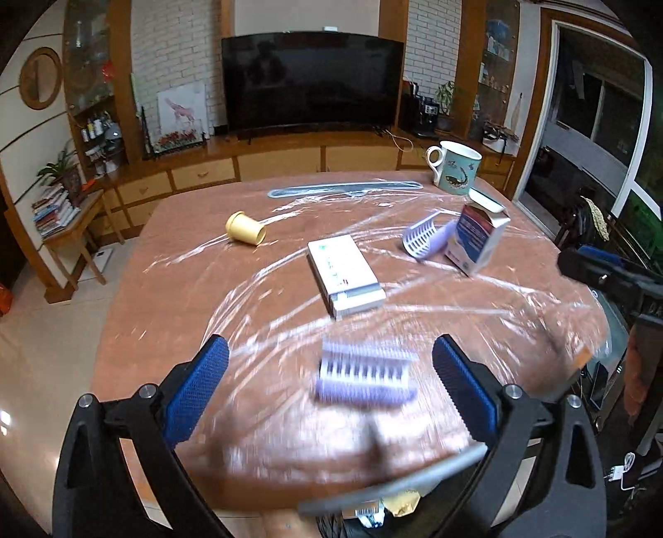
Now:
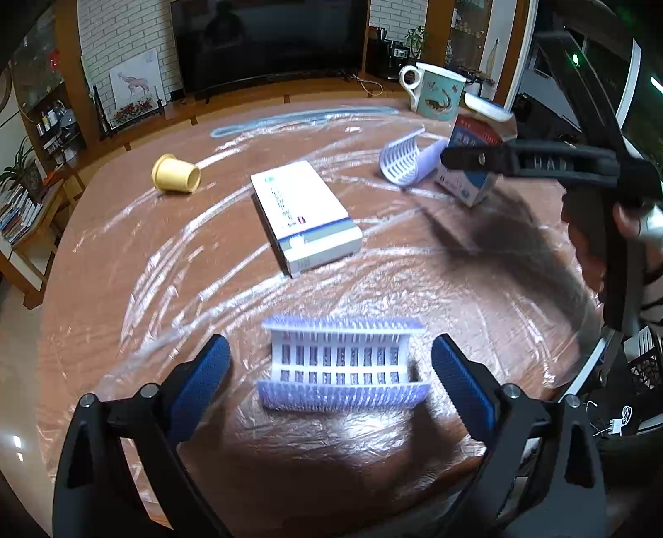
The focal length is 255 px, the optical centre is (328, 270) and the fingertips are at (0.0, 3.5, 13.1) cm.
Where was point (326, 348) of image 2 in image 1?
[356, 365]
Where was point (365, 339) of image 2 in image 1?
[381, 361]
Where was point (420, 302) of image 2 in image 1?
[421, 344]
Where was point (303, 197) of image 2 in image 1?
[347, 264]
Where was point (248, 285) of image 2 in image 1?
[305, 322]
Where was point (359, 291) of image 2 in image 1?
[380, 332]
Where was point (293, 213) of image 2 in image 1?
[340, 276]
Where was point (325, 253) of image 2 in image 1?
[360, 307]
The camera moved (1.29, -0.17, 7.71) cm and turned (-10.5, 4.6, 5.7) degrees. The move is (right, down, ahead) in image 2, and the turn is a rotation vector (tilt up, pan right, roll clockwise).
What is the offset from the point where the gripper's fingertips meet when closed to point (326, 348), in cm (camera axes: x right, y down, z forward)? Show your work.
Match in image 1: (356, 365)
Lens distortion: too large to triangulate
Depth by eye ~ 12.5 cm
Right of the camera = (x - centre x) * depth / focal length = (326 - 328) * 12.5 / 255 = -0.1 cm
Down from the camera = (y - centre y) * depth / focal length = (348 - 270) * 12.5 / 255 = 3.8 cm
Offset = (right, down, depth) - fingertips = (-0.1, 3.8, 12.5) - (0.0, 3.5, 13.1) = (-0.1, 0.3, -0.6) cm
Between the fingers? yes
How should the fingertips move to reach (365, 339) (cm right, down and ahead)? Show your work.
Match in image 1: (381, 361)
Lens distortion: too large to triangulate
Depth by eye ~ 12.0 cm
Right of the camera = (x - centre x) * depth / focal length = (365 - 328) * 12.0 / 255 = 1.7 cm
Down from the camera = (y - centre y) * depth / focal length = (339 - 270) * 12.0 / 255 = 3.2 cm
Offset = (right, down, depth) - fingertips = (1.7, 3.2, 12.0) - (0.0, 3.5, 13.1) = (1.7, -0.3, -1.1) cm
Between the fingers? yes
